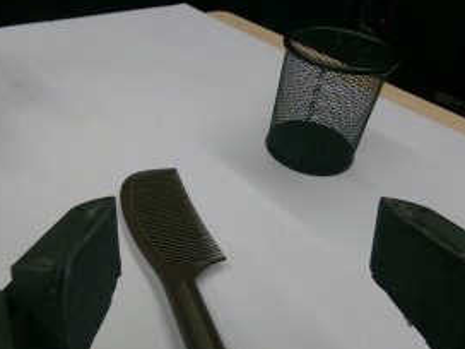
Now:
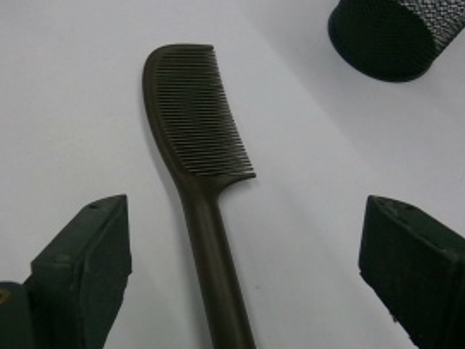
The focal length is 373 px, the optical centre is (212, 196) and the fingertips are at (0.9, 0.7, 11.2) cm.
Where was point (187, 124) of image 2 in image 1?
[161, 225]
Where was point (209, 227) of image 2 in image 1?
[189, 301]
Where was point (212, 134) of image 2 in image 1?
[184, 231]
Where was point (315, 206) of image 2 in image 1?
[283, 277]
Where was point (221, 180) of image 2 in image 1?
[197, 264]
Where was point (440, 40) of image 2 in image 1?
[353, 142]
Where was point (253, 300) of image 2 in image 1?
out of view
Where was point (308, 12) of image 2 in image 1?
[248, 137]
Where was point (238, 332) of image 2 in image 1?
out of view
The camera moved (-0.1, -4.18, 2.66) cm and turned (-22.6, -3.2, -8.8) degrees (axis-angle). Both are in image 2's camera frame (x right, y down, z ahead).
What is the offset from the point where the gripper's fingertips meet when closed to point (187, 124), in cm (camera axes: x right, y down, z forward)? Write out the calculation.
In image 1: (161, 225)
Lens distortion: small
Without the rotation = (161, 225) rotated by (22.6, 3.2, 8.8) degrees = (188, 67)
Parallax in y = 67 − 124 = -57 px
Pixels from centre = 67 − 196 = -129 px
Depth = (focal length × move down − pixels from centre × move ahead) / parallax = (373 × (-4.18) − (-129) × 2.66) / (-57) = (-1559.14 − (-343.14)) / (-57) = -1216 / (-57) = 21.3 cm
Right of the camera = (x − centre x) × depth / focal length = (187 − 212) × 21.3 / 373 = -1.4 cm
Down from the camera = (y − centre y) × depth / focal length = (124 − 196) × 21.3 / 373 = -4.1 cm
From the fingertips = (right, down, depth) − fingertips = (-1.4, -4.1, 21.3) − (0.9, 0.7, 11.2) = (-2.3, -4.8, 10.1) cm
Is that point where the fingertips would close? no
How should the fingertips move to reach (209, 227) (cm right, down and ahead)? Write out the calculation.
In image 1: (189, 301)
Lens distortion: small
Without the rotation = (189, 301) rotated by (22.6, 3.2, 8.8) degrees = (206, 148)
Parallax in y = 148 − 227 = -79 px
Pixels from centre = 148 − 196 = -48 px
Depth = (focal length × move down − pixels from centre × move ahead) / parallax = (373 × (-4.18) − (-48) × 2.66) / (-79) = (-1559.14 − (-127.68)) / (-79) = -1431.46 / (-79) = 18.1 cm
Right of the camera = (x − centre x) × depth / focal length = (209 − 212) × 18.1 / 373 = -0.1 cm
Down from the camera = (y − centre y) × depth / focal length = (227 − 196) × 18.1 / 373 = 1.5 cm
From the fingertips = (right, down, depth) − fingertips = (-0.1, 1.5, 18.1) − (0.9, 0.7, 11.2) = (-1.0, 0.8, 6.9) cm
Is that point where the fingertips would close? no
